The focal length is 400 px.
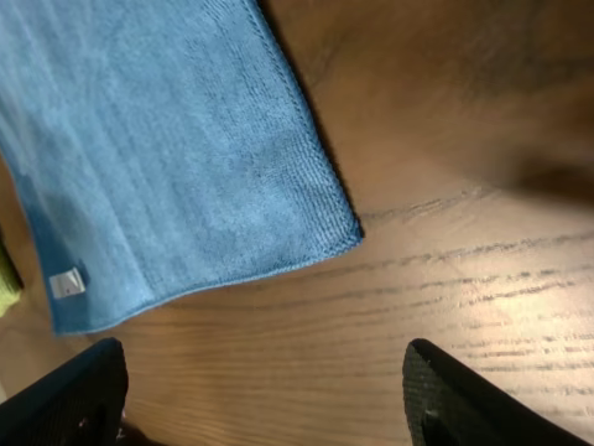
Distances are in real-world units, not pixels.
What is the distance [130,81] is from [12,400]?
0.183 m

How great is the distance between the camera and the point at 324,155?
0.500 feet

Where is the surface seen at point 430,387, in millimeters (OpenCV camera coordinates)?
(26, 33, 82)

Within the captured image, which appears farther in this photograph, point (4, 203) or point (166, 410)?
point (4, 203)

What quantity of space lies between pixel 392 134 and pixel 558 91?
4.5cm

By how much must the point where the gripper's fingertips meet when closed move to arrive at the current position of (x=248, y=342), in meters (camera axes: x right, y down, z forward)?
(-0.019, 0.032, 0.129)

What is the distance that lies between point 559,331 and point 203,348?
19.4 centimetres

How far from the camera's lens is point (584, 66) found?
103 mm

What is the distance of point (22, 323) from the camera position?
52.4cm

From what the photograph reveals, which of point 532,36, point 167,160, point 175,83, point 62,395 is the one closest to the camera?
point 62,395

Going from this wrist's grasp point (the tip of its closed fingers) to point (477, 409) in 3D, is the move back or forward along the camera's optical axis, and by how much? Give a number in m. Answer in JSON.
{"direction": "back", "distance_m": 0.028}

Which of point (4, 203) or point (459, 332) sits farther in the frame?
point (4, 203)

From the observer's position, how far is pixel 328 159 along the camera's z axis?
153mm

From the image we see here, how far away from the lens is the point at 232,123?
0.172m

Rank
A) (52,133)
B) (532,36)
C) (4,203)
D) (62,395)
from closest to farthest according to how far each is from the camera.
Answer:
1. (62,395)
2. (532,36)
3. (52,133)
4. (4,203)

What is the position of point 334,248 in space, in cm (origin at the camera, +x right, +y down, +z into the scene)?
(1.4, 1.0, 15.6)

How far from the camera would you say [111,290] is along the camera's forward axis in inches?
11.81

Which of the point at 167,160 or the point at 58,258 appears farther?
the point at 58,258

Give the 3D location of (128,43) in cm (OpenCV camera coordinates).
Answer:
(-8.5, -9.0, 19.5)

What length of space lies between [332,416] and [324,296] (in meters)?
0.069

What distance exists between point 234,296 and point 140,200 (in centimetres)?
8.4

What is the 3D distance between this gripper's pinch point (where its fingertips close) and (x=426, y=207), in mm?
78

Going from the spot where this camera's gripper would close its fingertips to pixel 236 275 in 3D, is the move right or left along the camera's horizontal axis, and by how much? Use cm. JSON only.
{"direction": "left", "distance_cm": 2.2}

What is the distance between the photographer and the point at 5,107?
306 millimetres

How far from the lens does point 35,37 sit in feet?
0.806

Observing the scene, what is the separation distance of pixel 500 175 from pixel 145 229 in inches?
7.74

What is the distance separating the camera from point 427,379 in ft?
0.274
